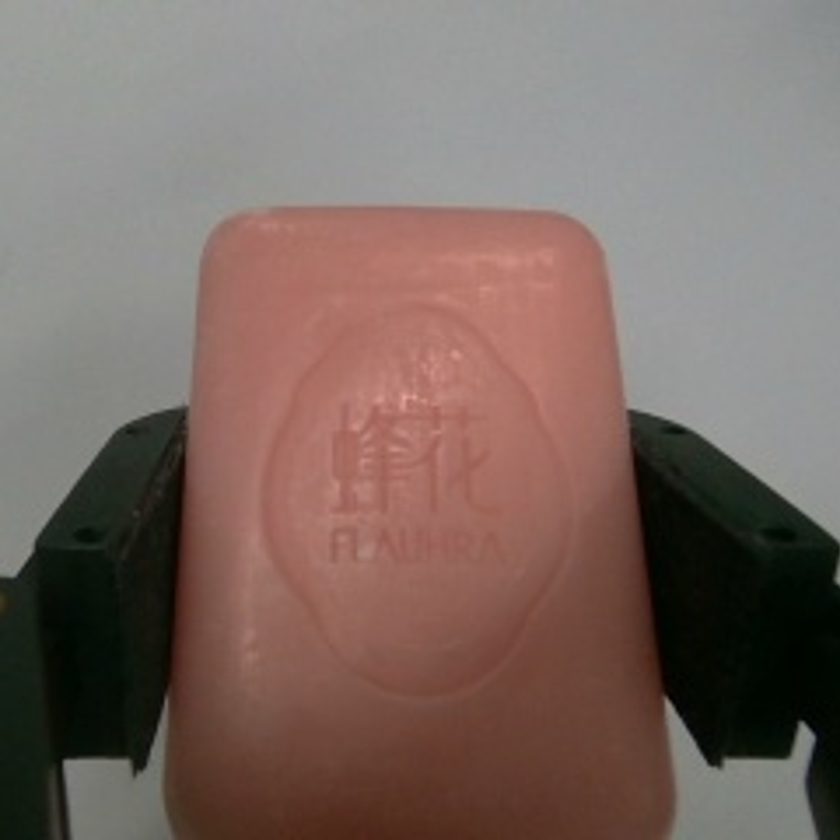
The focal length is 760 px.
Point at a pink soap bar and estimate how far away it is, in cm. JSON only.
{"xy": [414, 673], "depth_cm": 7.4}
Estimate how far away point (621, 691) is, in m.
0.07
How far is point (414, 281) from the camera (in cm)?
8.6
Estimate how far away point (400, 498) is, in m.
0.08
